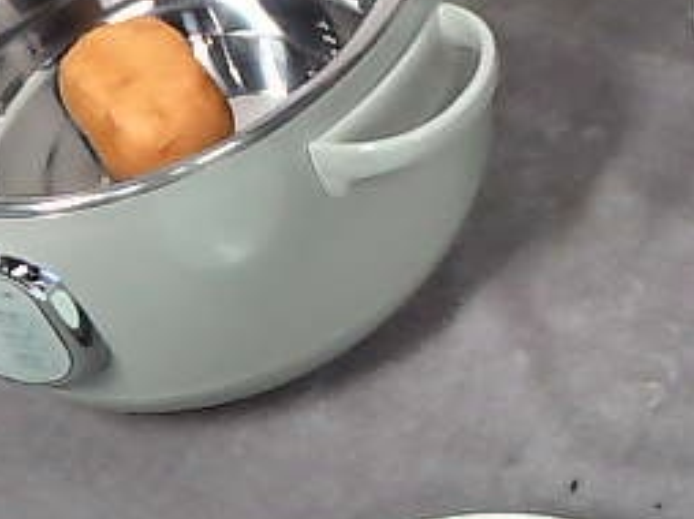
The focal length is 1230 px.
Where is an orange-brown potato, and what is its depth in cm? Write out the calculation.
Position in the image: (140, 96)
Edges: (82, 133), (194, 60)
Size in the image = √((194 − 82)² + (133 − 60)²) = 134 px
Actual size ≈ 5.3 cm
Depth = focal length × actual size ÷ size in the image = 1230 × 5.3 ÷ 134 = 48.6 cm
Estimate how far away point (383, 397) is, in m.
0.47
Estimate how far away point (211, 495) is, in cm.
46.5
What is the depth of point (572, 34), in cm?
55.3
